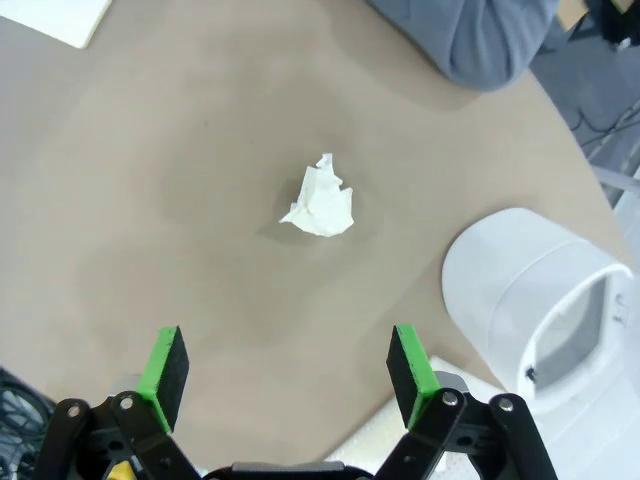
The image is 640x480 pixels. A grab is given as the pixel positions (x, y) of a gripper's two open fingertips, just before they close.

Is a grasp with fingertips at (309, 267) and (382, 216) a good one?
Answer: No

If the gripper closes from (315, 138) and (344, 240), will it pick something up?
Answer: Yes

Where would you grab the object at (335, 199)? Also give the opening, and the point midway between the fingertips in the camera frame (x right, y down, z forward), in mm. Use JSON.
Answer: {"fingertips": [[277, 226], [354, 173]], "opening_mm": 74, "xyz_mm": [-4, -37, 282]}

